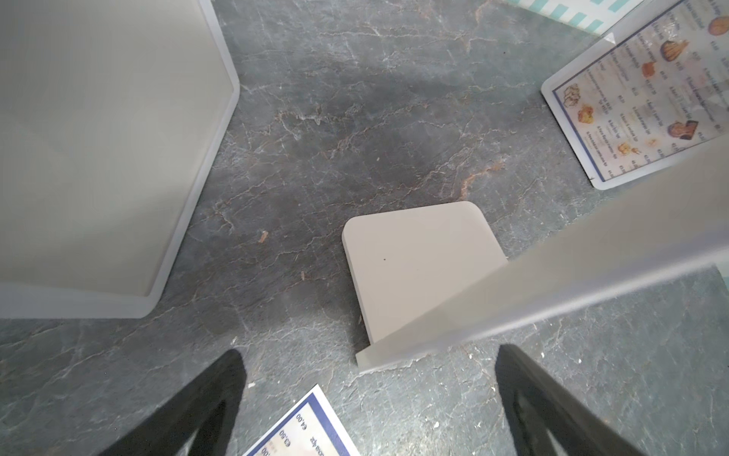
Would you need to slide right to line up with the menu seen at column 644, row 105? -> Yes
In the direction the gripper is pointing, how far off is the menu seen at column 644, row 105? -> Measured along the approach axis, the fingertips are short of the menu seen at column 644, row 105 by 272 mm.
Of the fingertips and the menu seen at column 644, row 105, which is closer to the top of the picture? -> The menu seen at column 644, row 105 is nearer the top of the picture than the fingertips.
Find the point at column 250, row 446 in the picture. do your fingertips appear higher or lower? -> The fingertips are higher in the picture.
